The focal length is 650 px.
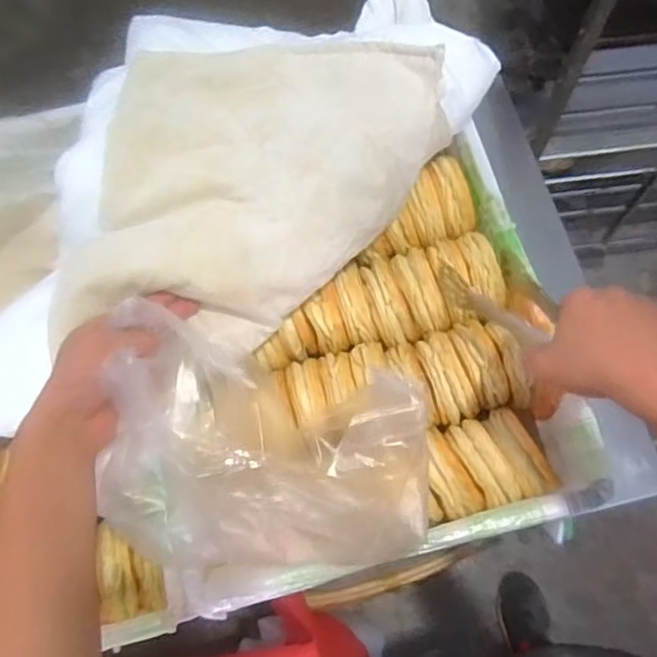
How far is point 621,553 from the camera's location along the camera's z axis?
152.2 centimetres

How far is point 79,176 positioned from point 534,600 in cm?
127.5

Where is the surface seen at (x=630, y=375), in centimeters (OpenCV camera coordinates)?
(20.4, 3.2, 43.9)

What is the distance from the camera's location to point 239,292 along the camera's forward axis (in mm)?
603

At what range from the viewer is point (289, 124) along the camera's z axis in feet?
2.136

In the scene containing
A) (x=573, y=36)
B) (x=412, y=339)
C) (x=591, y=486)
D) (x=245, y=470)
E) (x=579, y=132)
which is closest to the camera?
(x=245, y=470)

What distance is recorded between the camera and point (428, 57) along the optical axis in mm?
643

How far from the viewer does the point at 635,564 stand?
4.946 ft

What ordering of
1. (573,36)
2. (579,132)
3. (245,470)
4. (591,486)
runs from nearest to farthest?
(245,470)
(591,486)
(573,36)
(579,132)

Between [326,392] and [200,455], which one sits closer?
[200,455]

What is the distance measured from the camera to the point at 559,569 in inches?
56.65

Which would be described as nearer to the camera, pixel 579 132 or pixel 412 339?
pixel 412 339

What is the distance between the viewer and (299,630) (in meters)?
0.814

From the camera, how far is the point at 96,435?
1.673ft

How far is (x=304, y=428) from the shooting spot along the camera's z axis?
64.5 centimetres

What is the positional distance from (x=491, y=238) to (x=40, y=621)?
558 mm

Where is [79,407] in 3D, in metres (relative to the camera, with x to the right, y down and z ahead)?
(-0.195, 0.062, 0.509)

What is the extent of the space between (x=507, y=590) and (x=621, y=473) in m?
0.795

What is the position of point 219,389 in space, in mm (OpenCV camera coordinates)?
(-96, 54, 571)

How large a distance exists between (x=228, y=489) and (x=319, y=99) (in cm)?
39.7

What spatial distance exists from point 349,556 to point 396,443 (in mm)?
98

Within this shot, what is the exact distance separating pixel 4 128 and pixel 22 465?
1.595ft

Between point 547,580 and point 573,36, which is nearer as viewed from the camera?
point 573,36
